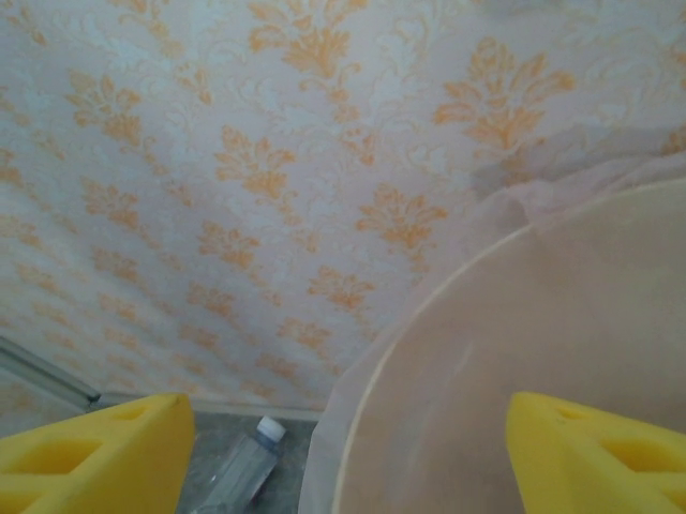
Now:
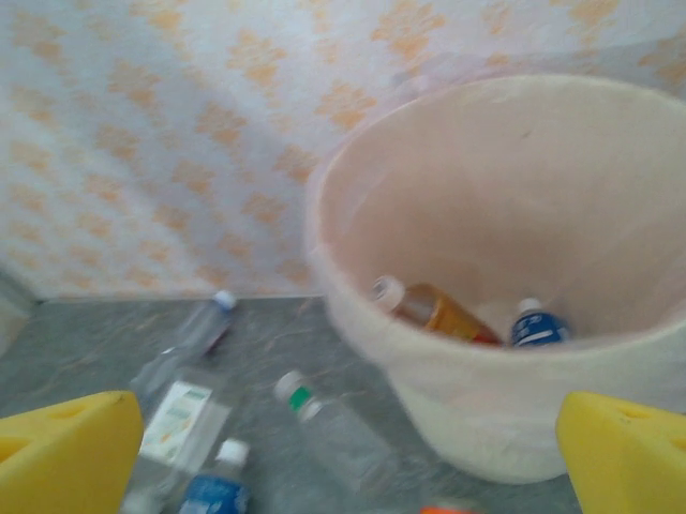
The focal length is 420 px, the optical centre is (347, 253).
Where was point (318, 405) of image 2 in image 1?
out of view
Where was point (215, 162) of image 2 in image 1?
[233, 284]
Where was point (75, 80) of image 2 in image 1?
[50, 203]
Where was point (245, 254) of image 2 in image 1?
[291, 374]
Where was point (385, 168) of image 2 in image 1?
[473, 348]
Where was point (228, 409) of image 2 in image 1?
out of view
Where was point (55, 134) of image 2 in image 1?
[52, 256]
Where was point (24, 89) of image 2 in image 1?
[5, 214]
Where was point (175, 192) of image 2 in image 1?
[194, 313]
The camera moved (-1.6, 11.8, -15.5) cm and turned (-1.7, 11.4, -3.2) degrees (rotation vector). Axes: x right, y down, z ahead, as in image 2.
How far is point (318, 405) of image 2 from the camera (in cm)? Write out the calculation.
Match in image 1: out of view, so can't triangulate
Depth ≈ 46.5 cm
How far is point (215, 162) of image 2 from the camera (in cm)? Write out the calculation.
Match in image 1: (233, 284)
Lens distortion: small
Without the rotation = (233, 284) rotated by (1.7, -11.4, 3.2) degrees = (136, 264)
Shift in y = 264 - 162 = 102 px
Pixels from centre = 264 - 253 = 11 px
Depth = (focal length · move down - pixels from centre · move ahead) / shift = (420 · 11.8 - 11 · (-15.5)) / 102 = (4956 - (-170.5)) / 102 = 5126.5 / 102 = 50.3 cm
